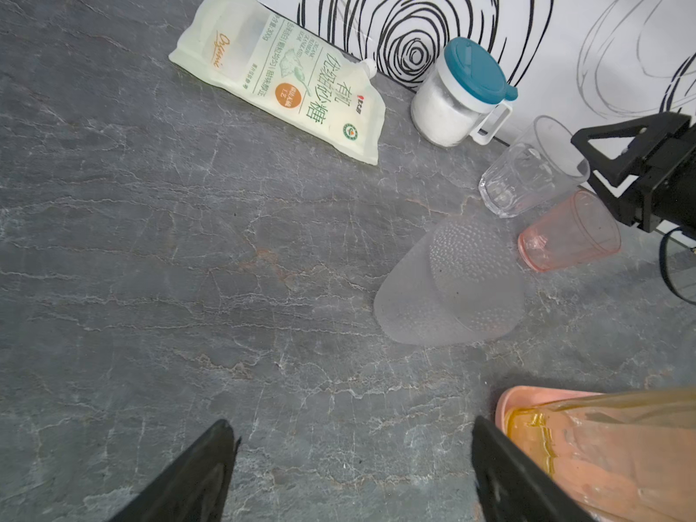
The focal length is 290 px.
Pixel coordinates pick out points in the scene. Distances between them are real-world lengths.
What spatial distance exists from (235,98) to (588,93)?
0.483 metres

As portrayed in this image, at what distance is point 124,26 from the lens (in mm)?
266

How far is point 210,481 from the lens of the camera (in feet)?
0.258

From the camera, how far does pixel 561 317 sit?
0.354 metres

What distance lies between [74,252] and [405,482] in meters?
0.271

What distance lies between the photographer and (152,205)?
220mm

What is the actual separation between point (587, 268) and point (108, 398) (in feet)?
1.794

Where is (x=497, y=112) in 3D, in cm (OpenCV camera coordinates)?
(18.2, -16.9, 35.3)

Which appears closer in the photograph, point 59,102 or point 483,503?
point 483,503

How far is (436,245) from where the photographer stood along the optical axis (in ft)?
0.592

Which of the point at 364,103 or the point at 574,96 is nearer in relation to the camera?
the point at 364,103

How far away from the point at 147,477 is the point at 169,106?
257 mm

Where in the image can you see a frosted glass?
(450, 285)

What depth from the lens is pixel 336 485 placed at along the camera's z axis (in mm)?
197

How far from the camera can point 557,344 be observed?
33.3 centimetres

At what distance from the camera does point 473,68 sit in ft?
1.047

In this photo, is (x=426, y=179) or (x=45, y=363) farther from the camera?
(x=426, y=179)

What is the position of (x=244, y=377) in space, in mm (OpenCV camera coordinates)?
(-71, 75, 200)

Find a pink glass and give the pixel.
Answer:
[571, 233]
